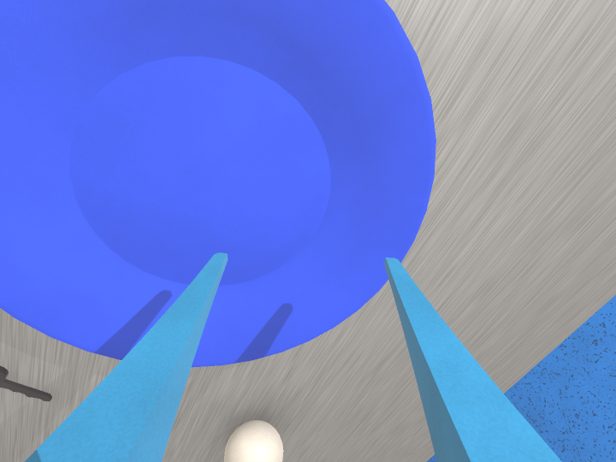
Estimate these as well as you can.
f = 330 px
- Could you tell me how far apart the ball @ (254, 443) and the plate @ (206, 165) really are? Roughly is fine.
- Around 22 cm.
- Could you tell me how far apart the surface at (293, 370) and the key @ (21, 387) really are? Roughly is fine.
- Around 18 cm.
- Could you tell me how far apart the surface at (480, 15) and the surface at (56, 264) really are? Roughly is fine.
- Around 22 cm.
